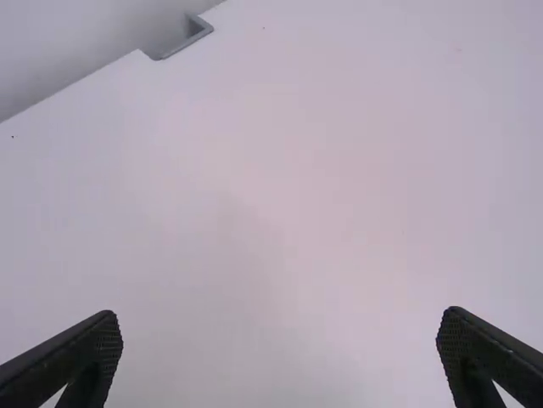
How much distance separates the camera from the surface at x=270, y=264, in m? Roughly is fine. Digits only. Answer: 0.19
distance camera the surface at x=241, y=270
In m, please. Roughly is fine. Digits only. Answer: 0.19
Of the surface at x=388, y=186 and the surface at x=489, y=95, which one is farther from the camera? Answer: surface at x=489, y=95
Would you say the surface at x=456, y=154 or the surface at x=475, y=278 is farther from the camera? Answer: surface at x=456, y=154
